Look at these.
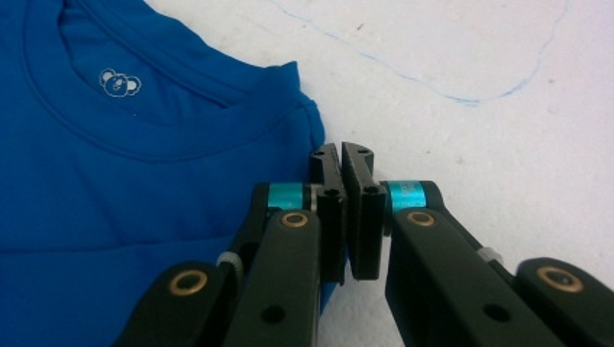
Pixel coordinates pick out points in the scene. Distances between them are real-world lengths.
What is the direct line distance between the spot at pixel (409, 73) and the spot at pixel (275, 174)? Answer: Approximately 3.1 in.
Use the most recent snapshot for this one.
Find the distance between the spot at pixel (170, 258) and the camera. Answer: Approximately 3.7 in.
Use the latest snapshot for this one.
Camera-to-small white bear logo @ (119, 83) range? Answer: Approximately 4.9 in.
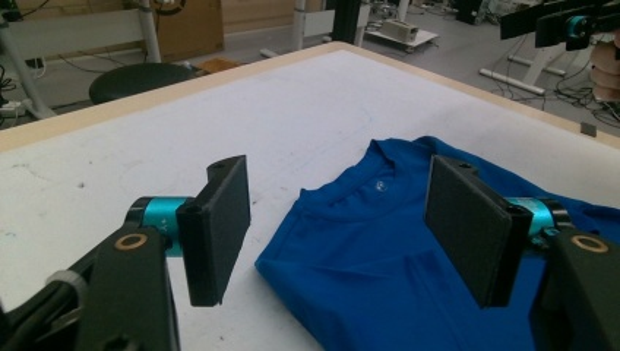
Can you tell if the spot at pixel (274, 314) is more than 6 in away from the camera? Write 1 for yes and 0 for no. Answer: 1
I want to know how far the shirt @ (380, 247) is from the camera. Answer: Approximately 9.9 in.
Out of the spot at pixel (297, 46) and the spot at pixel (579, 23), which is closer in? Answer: The spot at pixel (579, 23).
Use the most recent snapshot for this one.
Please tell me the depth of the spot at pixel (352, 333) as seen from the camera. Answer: Approximately 7.3 in.
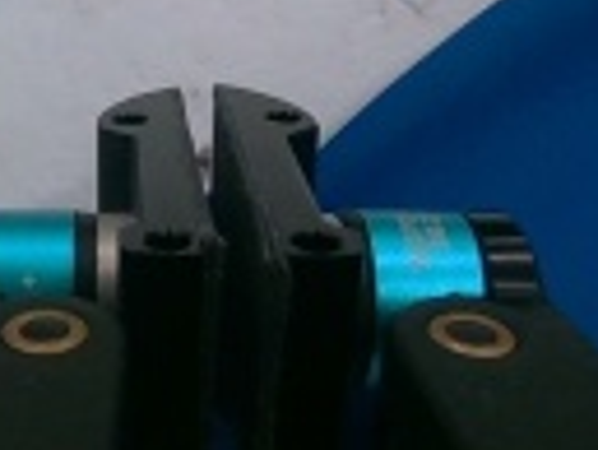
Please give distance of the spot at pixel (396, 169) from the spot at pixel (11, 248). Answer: Approximately 2.2 in.
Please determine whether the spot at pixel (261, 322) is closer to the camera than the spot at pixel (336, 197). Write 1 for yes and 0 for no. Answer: 1
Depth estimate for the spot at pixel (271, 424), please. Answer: Approximately 3.4 in.
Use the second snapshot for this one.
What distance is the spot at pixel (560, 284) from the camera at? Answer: Approximately 2.4 in.
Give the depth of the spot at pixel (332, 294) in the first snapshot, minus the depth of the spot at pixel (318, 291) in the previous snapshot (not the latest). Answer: -4.1 in.
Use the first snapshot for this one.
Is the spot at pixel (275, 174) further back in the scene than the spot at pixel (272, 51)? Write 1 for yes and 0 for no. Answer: 0
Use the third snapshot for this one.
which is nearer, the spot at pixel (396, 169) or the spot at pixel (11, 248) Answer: The spot at pixel (11, 248).
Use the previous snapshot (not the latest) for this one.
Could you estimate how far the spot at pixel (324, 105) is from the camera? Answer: Approximately 17.3 in.
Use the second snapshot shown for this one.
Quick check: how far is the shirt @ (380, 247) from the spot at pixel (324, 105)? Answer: Approximately 9.7 in.
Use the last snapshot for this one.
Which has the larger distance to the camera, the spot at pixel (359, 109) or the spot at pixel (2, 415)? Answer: The spot at pixel (359, 109).
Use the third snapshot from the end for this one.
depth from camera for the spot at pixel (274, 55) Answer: Approximately 5.4 in.
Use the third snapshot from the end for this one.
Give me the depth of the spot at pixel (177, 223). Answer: Approximately 4.1 in.
